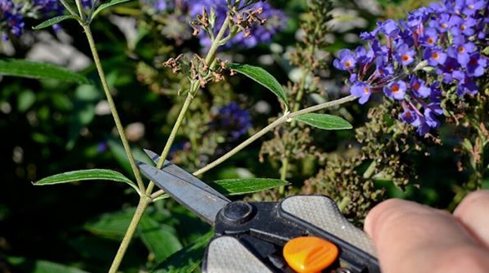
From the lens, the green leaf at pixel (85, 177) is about 25.8 inches away.
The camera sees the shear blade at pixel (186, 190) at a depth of 25.0 inches.
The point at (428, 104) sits 25.3 inches from the camera.
